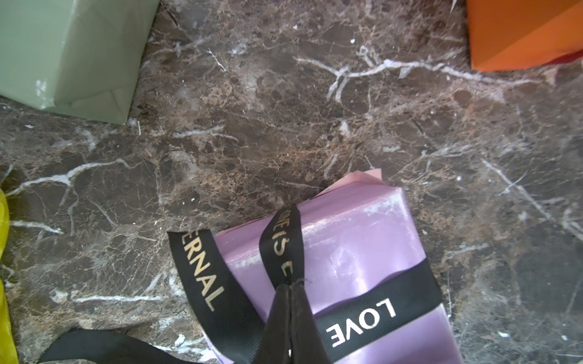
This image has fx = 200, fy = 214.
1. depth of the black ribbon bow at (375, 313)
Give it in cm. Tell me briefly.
About 11.1 centimetres.
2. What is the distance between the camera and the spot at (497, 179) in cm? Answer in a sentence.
It's about 19.0 centimetres away.
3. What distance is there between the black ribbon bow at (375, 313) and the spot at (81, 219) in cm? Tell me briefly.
About 25.6 centimetres, straight-line.
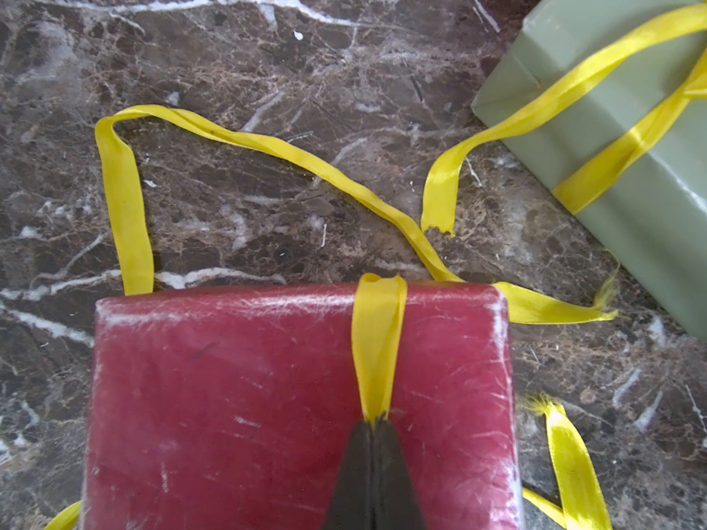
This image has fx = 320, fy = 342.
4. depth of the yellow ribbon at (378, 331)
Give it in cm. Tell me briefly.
About 9.8 centimetres.
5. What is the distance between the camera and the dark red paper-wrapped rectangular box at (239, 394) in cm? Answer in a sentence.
It's about 9.8 centimetres away.
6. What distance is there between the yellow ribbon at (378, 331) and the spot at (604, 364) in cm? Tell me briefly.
About 15.0 centimetres, straight-line.
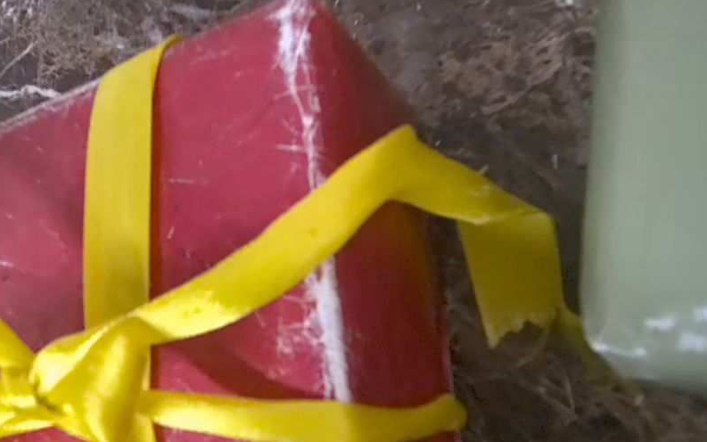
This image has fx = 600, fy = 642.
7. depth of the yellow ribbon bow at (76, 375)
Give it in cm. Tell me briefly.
About 9.2 centimetres.
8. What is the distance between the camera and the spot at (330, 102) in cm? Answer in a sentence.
It's about 10.9 centimetres away.
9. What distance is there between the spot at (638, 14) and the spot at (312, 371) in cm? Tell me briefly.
About 7.2 centimetres, straight-line.
